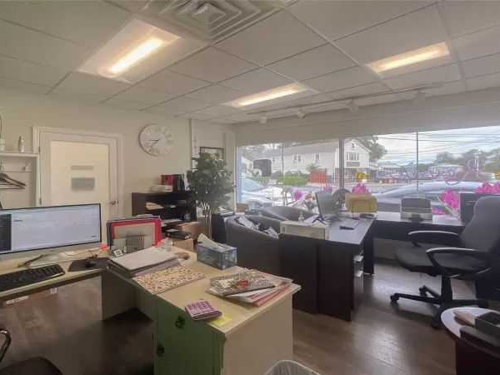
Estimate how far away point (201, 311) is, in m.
1.241
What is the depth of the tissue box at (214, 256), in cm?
184.8
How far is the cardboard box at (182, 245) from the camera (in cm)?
360.5
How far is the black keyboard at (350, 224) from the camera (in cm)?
310.4
